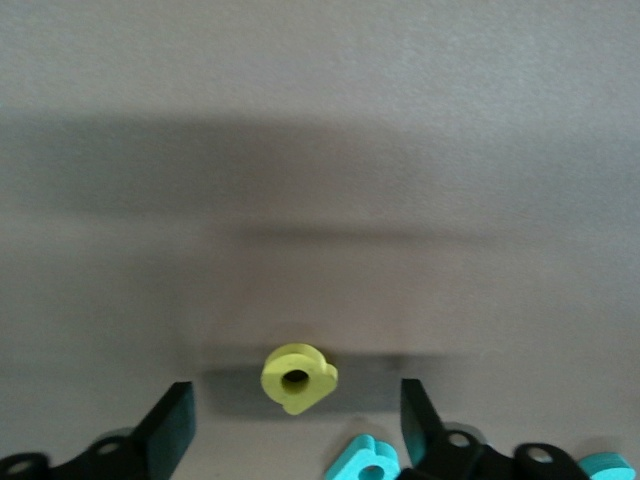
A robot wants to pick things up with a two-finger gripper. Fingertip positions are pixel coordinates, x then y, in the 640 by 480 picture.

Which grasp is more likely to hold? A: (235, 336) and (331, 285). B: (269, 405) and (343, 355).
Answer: B

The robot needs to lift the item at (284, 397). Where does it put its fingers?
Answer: [[255, 405], [342, 338]]

